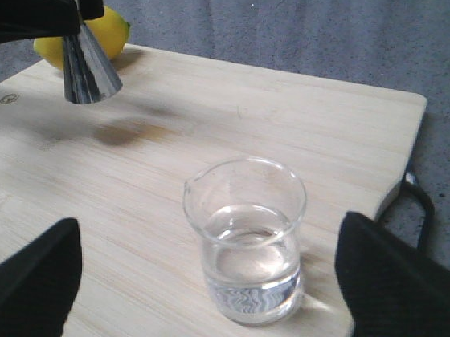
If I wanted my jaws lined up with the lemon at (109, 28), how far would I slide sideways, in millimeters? left by 94 mm
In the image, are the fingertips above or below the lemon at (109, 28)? below
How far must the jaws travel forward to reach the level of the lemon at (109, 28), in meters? 0.285 m
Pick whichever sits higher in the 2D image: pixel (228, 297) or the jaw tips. the jaw tips
